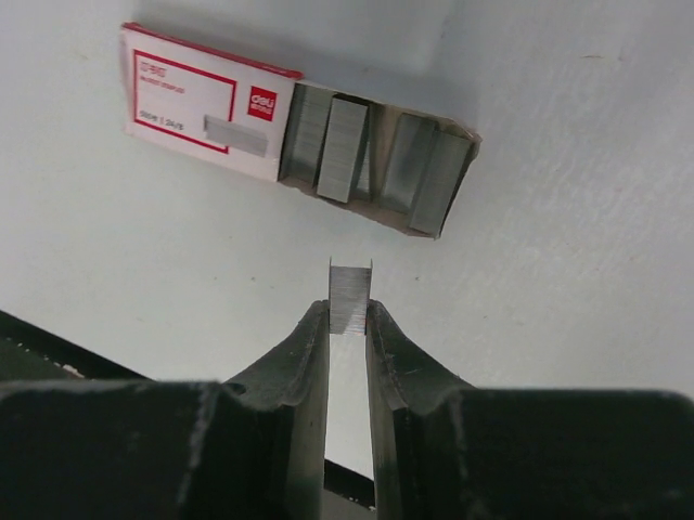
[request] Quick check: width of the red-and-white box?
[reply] 3.9 cm.
